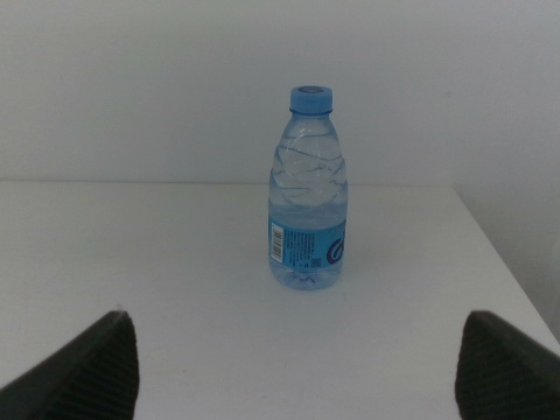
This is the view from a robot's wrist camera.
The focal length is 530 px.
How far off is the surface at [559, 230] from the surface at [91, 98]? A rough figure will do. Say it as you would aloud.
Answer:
Sixty centimetres.
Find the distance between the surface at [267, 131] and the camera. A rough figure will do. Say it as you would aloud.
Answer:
Sixty-two centimetres.
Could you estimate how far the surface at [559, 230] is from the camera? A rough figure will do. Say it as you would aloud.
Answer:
Sixty-eight centimetres.
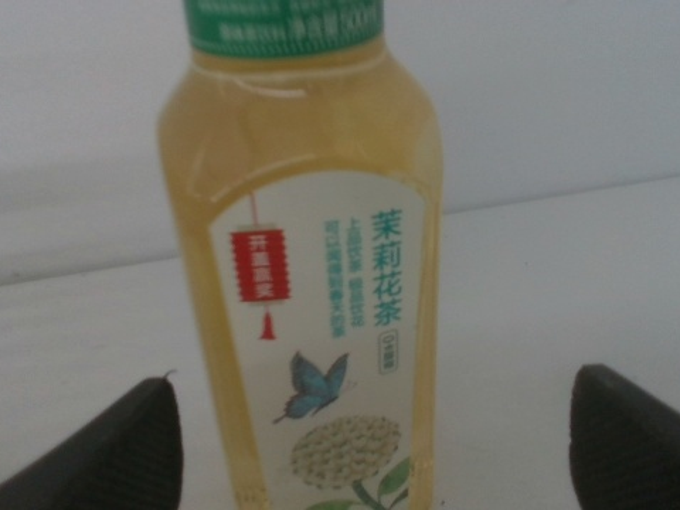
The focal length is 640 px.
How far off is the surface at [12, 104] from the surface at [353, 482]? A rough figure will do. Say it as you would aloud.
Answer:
Twenty-two centimetres.
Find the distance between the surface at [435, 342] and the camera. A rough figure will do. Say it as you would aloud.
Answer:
Twenty-eight centimetres.
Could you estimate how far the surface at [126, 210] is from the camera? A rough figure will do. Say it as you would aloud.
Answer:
Thirty-three centimetres.
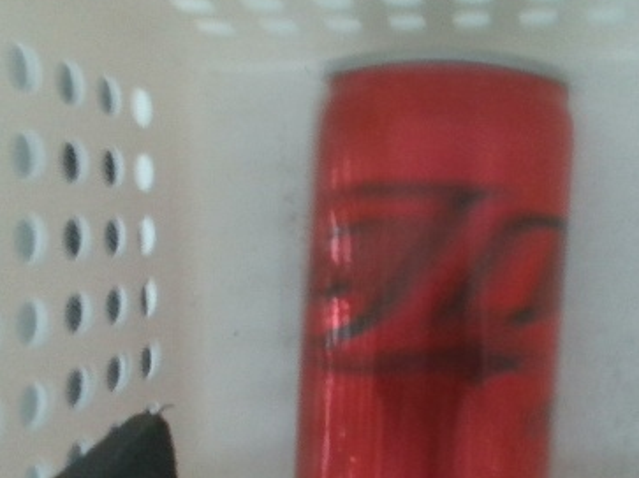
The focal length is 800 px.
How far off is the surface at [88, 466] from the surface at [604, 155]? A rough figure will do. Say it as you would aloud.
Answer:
Fourteen centimetres.
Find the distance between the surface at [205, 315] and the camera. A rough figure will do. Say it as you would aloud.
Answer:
Twenty centimetres.
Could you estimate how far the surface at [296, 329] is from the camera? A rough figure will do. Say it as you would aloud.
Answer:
Twenty centimetres.
